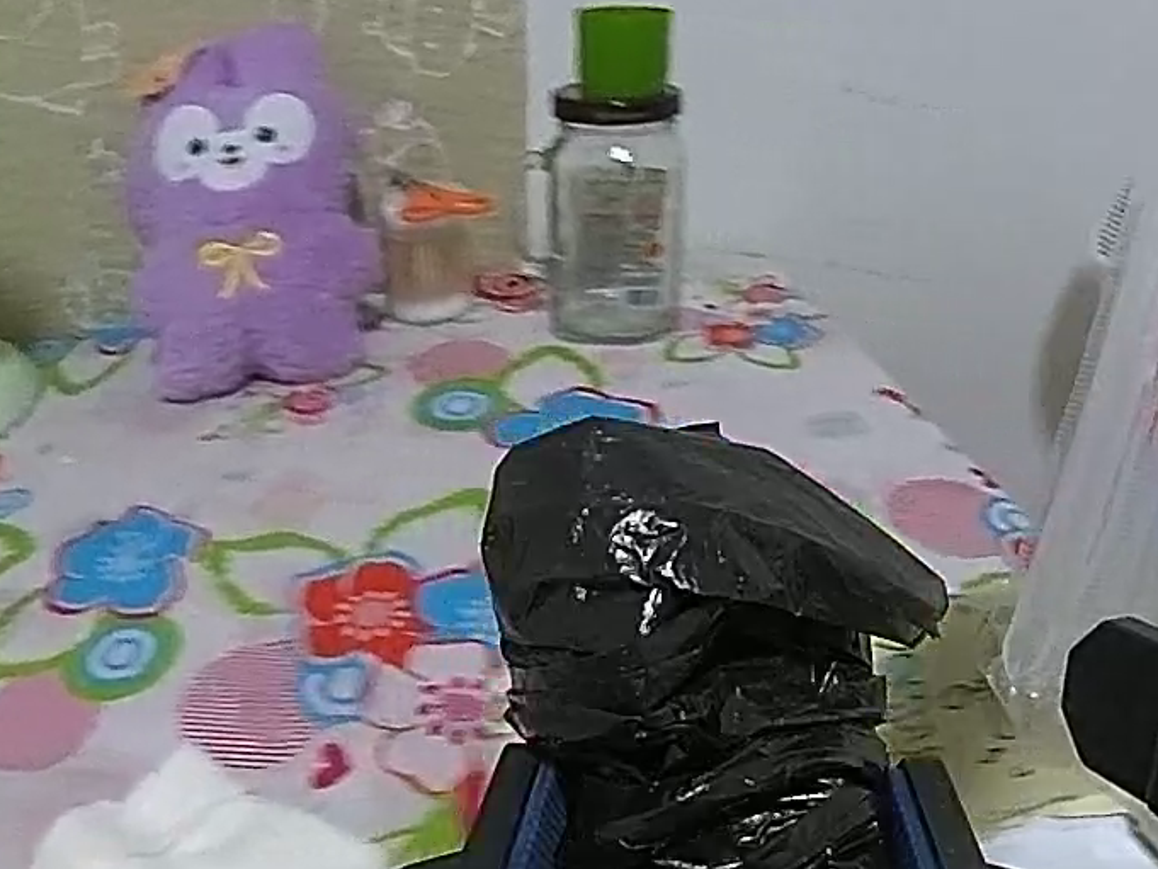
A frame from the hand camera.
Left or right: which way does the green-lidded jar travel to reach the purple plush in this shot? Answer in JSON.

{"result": "left"}

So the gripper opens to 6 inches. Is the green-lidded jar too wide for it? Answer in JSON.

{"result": false}

